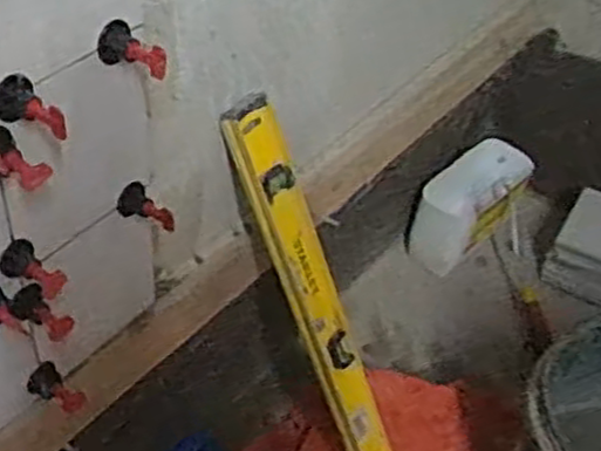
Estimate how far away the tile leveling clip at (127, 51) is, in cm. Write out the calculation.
Edge pixels: (97, 38), (167, 58)
Physical span ~ 5.1 cm
Span in pixels = sqrt((167 - 97)**2 + (58 - 38)**2) = 73 px
Focal length ~ 840 px
Depth = focal length * physical span / span in pixels = 840 * 5.1 / 73 = 58.7 cm
